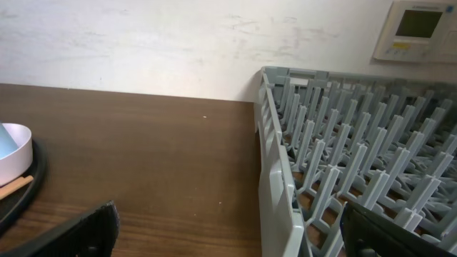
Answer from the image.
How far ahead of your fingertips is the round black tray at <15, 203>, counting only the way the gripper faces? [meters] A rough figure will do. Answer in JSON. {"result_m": 0.15}
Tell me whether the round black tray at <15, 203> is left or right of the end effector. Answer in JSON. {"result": "left"}
